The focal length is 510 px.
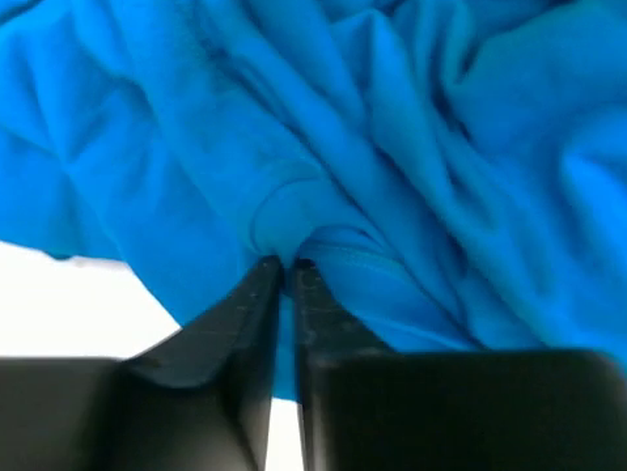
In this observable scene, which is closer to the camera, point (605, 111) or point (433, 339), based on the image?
point (605, 111)

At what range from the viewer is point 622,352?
0.376 feet

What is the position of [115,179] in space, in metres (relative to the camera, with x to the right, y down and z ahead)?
(-0.070, -0.020, 0.178)

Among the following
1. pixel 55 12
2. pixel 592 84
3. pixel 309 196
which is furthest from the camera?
pixel 55 12

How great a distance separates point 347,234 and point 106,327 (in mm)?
160

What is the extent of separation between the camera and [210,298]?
0.169 metres

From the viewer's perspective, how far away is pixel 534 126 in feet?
0.393

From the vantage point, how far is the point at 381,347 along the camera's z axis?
8.3 centimetres

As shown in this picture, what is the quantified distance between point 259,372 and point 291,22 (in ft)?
0.320

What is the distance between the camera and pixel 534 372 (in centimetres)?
3.4

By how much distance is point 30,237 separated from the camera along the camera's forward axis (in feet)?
0.698

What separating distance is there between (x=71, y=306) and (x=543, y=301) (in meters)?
0.223

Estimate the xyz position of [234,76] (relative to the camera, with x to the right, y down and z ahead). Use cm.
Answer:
(-2.4, -4.9, 15.4)

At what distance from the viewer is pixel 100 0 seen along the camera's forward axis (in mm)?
167

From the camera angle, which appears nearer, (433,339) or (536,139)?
(536,139)

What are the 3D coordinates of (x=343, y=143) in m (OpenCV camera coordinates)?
(0.008, -0.026, 0.143)

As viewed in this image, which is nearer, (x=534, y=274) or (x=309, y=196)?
(x=534, y=274)

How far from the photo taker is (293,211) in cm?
14.3

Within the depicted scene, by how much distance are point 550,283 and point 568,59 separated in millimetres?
49

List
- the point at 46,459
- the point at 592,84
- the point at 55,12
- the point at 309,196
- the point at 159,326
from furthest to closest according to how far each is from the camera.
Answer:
1. the point at 159,326
2. the point at 55,12
3. the point at 309,196
4. the point at 592,84
5. the point at 46,459

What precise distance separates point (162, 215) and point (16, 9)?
11.0cm

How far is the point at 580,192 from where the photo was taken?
11.6 centimetres

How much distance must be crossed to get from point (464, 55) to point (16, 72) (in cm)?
16.2
